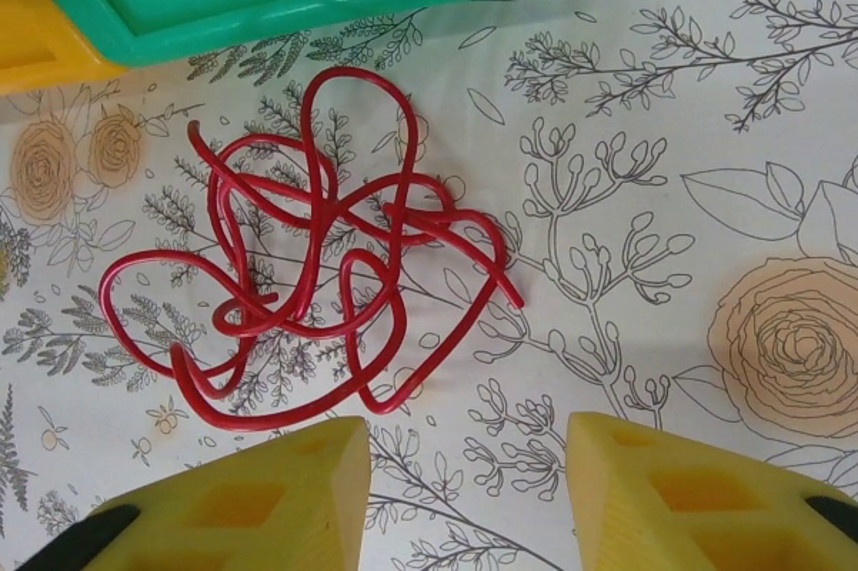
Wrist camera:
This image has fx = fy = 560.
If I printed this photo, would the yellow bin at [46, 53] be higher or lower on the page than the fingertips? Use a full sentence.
The yellow bin at [46, 53] is higher in the photo.
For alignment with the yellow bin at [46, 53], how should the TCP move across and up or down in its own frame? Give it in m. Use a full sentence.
The sideways and vertical offset from the gripper's axis to the yellow bin at [46, 53] is 0.116 meters left and 0.051 meters up.
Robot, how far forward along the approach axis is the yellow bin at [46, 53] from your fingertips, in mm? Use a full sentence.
The remaining forward travel before the fingers are even with the yellow bin at [46, 53] is 91 millimeters.
